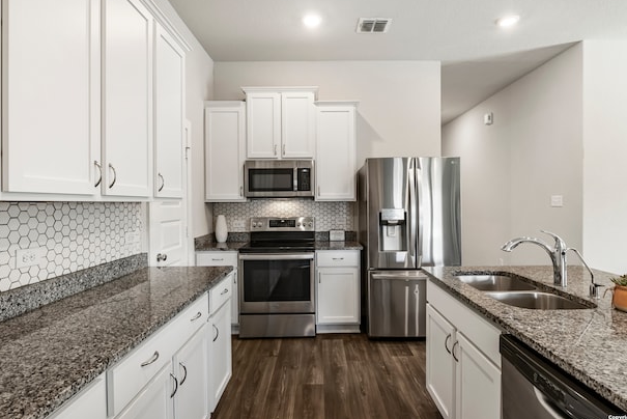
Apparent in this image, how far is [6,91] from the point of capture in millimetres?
906

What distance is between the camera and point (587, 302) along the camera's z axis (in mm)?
1350

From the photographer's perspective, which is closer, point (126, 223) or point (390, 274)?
point (126, 223)

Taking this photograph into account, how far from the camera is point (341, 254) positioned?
3277 millimetres

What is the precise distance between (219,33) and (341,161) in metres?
1.73

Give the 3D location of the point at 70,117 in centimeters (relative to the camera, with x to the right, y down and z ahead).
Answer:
(-84, -32, 114)

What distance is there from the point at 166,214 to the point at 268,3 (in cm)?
190

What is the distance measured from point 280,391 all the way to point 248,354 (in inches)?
26.9

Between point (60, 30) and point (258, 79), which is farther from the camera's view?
point (258, 79)

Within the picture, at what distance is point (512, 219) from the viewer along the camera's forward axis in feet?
14.9

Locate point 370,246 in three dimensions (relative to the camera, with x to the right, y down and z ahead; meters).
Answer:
(0.56, 0.36, 3.16)

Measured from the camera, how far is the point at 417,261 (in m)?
3.14

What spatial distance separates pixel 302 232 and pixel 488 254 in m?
3.40

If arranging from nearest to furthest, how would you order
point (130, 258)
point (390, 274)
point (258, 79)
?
point (130, 258) → point (390, 274) → point (258, 79)

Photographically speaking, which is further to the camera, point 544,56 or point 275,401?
point 544,56

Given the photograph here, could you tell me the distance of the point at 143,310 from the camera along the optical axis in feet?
4.37

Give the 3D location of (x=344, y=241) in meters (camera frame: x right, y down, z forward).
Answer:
(0.36, 0.36, 3.75)

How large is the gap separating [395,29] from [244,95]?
1.82 meters

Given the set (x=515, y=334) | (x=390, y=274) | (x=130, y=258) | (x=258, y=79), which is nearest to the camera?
(x=515, y=334)

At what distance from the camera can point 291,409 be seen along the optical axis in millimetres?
2144

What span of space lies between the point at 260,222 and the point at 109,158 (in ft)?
8.02

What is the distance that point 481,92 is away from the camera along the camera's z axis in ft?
16.5

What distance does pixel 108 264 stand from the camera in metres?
1.85
